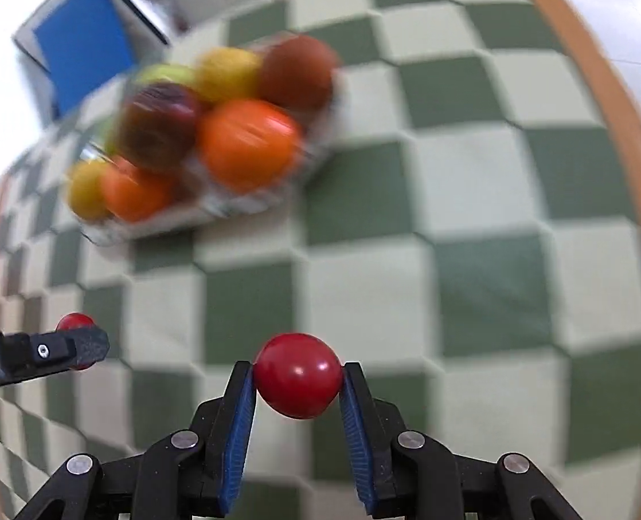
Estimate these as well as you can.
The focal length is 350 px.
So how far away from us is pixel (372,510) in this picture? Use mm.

62 millimetres

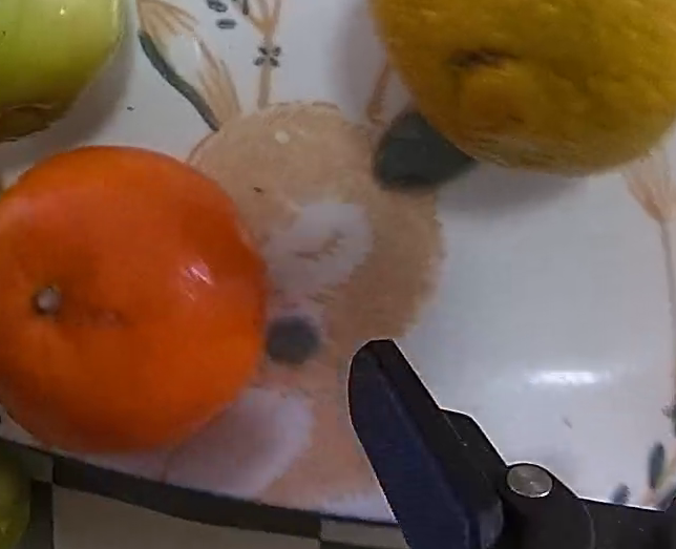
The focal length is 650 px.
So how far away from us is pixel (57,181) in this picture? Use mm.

108 millimetres

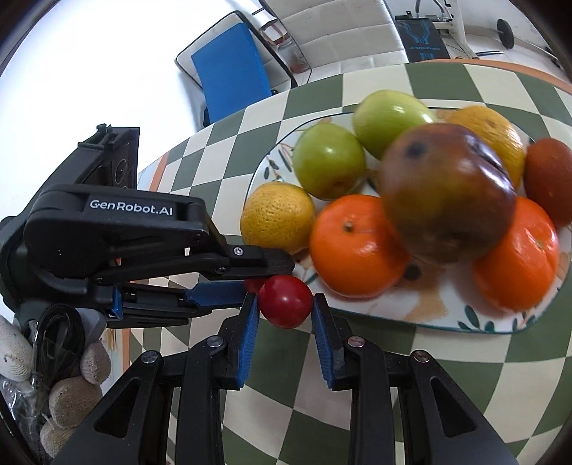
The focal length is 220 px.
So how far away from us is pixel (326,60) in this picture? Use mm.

653 millimetres

